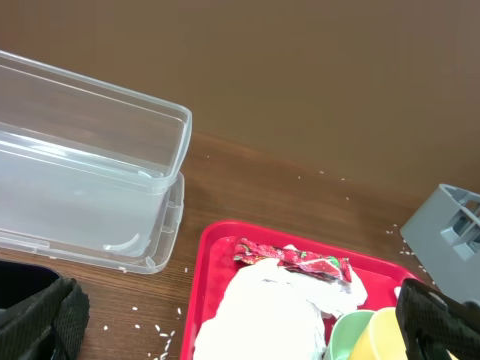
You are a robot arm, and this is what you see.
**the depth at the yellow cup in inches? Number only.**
8.4

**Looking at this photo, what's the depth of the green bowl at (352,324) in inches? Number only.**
10.1

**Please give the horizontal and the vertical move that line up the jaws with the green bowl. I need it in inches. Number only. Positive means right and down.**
3.5, 5.6

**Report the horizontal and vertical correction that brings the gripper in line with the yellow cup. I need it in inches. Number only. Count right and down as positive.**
3.6, 4.6

